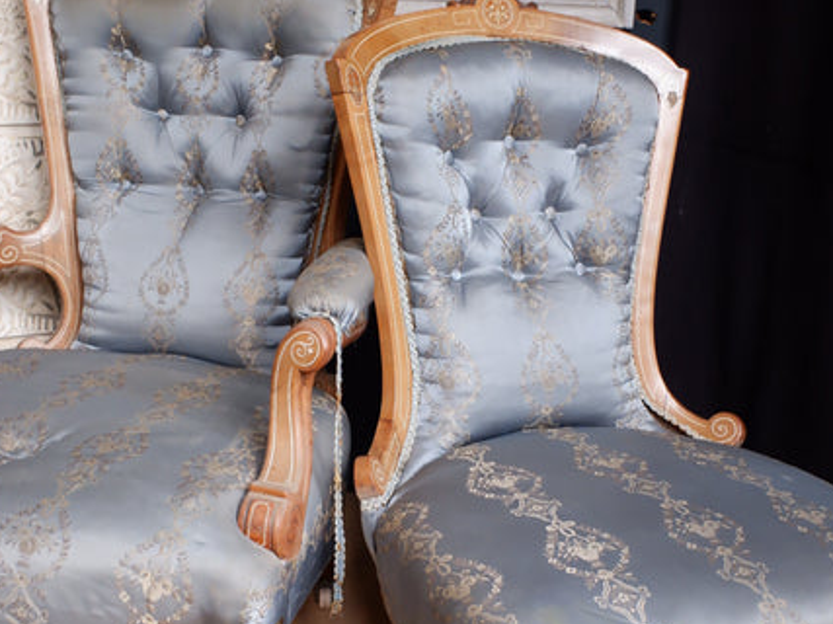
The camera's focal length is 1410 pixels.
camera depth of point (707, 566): 1.39 m
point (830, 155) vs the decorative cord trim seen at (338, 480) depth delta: 0.29 m
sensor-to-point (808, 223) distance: 1.97 m
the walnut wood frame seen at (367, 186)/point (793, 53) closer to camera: the walnut wood frame seen at (367, 186)
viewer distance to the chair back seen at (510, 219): 1.71 m
